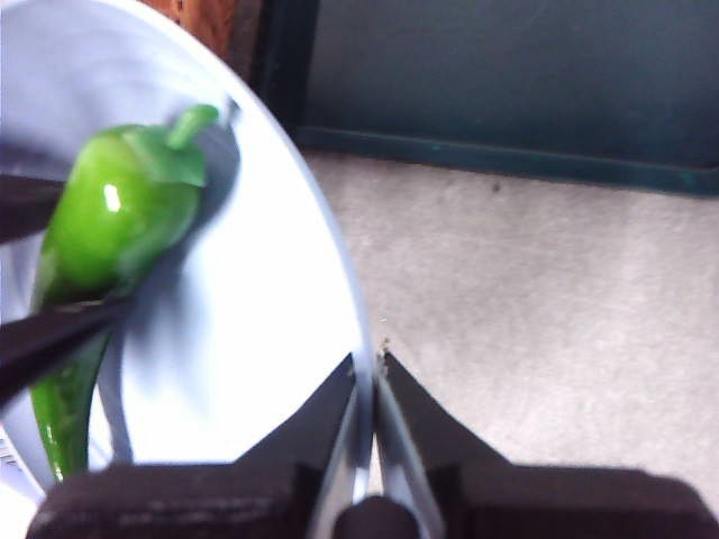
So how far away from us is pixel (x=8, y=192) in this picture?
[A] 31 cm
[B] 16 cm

B

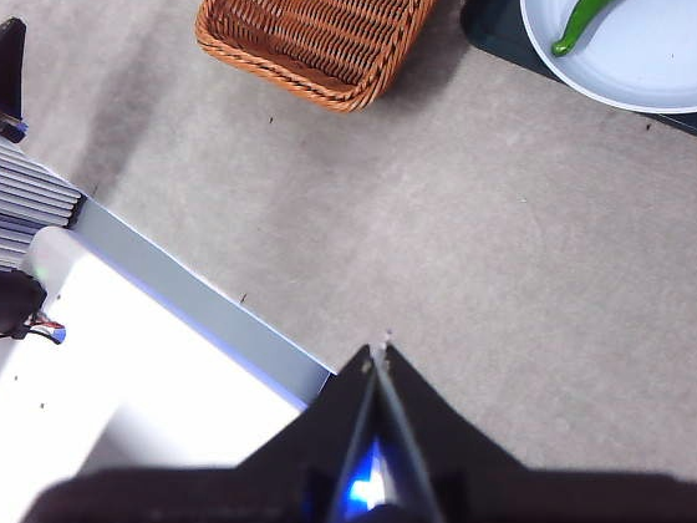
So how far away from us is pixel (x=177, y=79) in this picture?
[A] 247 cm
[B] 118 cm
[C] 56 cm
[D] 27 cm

C

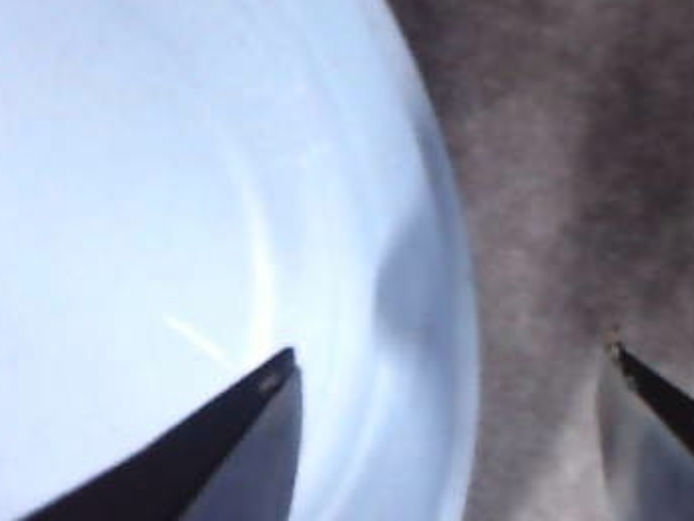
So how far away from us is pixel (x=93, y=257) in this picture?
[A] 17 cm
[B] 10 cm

A

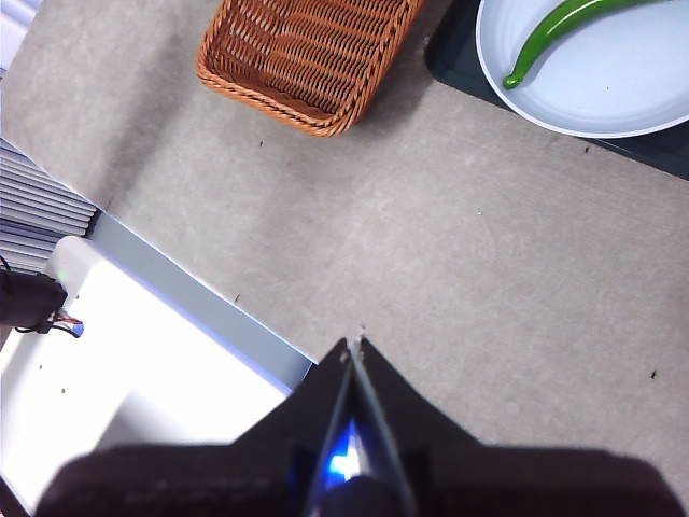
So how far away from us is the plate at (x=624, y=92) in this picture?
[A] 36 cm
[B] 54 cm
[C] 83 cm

A

